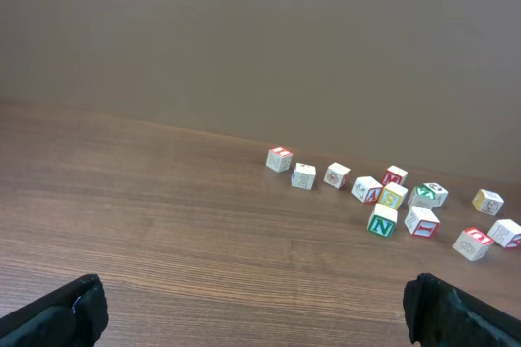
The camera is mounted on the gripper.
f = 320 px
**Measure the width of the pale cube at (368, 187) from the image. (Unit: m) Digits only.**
0.039

